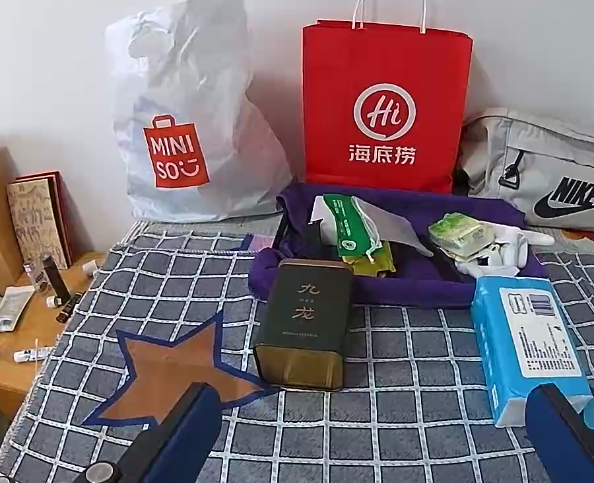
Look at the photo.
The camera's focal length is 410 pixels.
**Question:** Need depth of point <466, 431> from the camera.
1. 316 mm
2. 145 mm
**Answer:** 1

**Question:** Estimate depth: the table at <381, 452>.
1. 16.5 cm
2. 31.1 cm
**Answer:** 2

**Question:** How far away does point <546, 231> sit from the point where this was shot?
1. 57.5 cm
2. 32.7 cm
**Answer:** 1

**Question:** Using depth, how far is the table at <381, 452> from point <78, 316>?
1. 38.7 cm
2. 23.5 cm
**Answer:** 1

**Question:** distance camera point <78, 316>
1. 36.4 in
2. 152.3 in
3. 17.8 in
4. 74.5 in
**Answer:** 3

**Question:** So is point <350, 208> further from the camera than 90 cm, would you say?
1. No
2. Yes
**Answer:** 1

